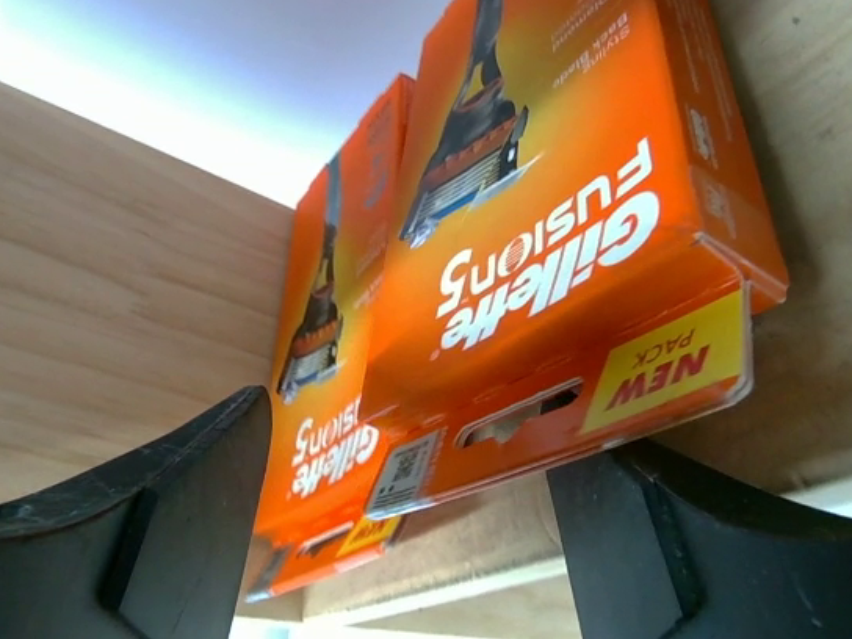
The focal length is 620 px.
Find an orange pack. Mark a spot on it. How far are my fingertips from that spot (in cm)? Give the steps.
Where the fingertips would meet: pixel (395, 392), depth ≈ 14.9 cm
Orange pack: pixel (583, 252), depth ≈ 11.2 cm
Forward = object depth − fingertip depth = 11.2 − 14.9 = -3.7 cm
Right of the fingertips ≈ 3.5 cm
Down from the fingertips ≈ -3.0 cm
Distance = √(forward² + right² + down²) = √((-3.7)² + 3.5² + (-3.0)²) = 5.9 cm
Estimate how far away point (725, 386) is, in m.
0.085
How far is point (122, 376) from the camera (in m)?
0.236
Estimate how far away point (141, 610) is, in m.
0.081
